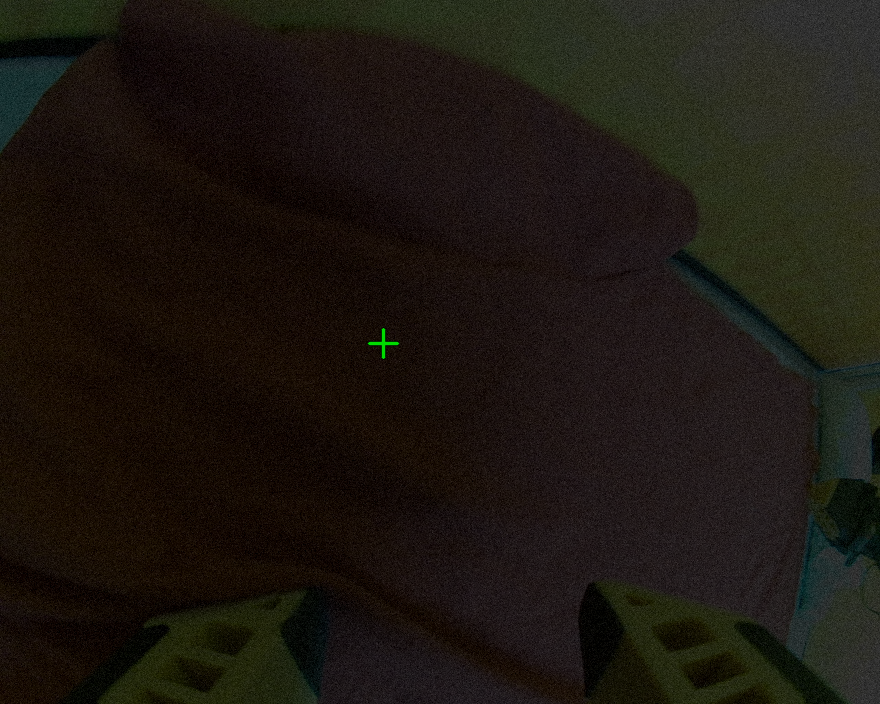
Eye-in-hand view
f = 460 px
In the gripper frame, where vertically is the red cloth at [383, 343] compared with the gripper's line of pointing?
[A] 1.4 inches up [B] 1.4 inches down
A
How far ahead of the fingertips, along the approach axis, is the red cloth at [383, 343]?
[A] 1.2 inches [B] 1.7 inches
B
